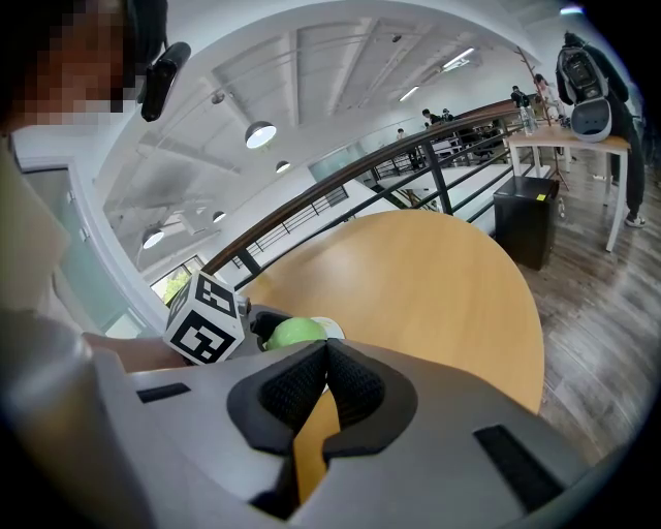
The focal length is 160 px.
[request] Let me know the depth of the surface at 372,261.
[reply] ~37.4 cm.
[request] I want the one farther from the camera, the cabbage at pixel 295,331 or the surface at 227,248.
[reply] The surface at 227,248.
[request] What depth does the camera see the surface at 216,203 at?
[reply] ~541.2 cm.
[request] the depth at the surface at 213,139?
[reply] ~288.4 cm.
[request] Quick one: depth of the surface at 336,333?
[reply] ~24.2 cm.
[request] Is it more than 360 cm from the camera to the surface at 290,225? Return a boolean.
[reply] True
